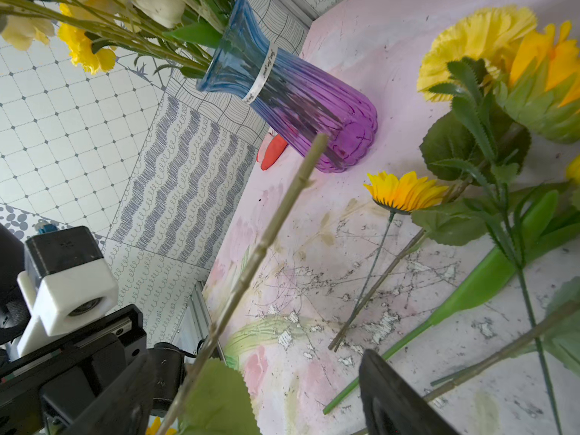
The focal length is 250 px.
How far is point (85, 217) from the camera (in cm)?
58.6
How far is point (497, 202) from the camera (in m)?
0.166
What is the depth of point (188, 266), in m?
0.714
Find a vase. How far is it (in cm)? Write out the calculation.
Pixel: (305, 102)
Edges: (220, 43), (371, 143)
Size in the image = sqrt((371 - 220)**2 + (143 - 43)**2) = 181 px
True size ~ 21.0 cm
Distance from the camera = focal length * true size / size in the image = 250 * 21.0 / 181 = 29.0 cm
